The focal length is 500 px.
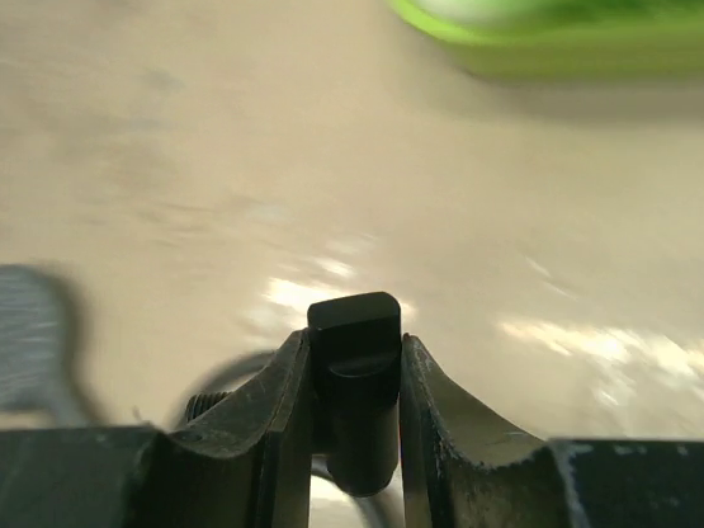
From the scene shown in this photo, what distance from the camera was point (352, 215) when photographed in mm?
349

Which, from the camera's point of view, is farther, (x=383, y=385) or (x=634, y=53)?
(x=634, y=53)

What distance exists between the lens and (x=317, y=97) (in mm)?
384

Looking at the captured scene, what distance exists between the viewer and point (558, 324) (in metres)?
0.28

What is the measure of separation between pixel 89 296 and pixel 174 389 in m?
0.12

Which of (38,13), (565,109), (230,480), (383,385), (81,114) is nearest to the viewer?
(230,480)

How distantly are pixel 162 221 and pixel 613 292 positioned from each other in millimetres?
334

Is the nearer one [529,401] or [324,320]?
[324,320]

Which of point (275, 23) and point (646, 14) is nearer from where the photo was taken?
point (646, 14)

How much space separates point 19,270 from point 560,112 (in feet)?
1.40

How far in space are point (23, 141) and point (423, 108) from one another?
16.05 inches

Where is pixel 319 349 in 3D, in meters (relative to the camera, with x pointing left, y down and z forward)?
(0.009, 0.023, 0.131)

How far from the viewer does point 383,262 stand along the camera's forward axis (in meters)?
0.33

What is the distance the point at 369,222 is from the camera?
34.2 cm

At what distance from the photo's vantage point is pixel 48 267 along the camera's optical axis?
0.45 meters

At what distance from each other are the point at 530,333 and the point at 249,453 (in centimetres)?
25.4

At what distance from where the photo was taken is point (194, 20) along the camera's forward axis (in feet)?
1.49

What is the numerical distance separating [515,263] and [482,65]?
0.387 feet

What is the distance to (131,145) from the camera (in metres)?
0.45

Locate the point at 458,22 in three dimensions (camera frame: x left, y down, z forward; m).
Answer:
(-0.055, -0.124, 0.259)

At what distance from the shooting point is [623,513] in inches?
1.16

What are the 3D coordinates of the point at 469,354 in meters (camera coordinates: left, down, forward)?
(-0.071, 0.055, 0.297)

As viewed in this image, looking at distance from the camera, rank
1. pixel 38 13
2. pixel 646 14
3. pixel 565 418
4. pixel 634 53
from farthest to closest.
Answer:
pixel 38 13 → pixel 565 418 → pixel 634 53 → pixel 646 14
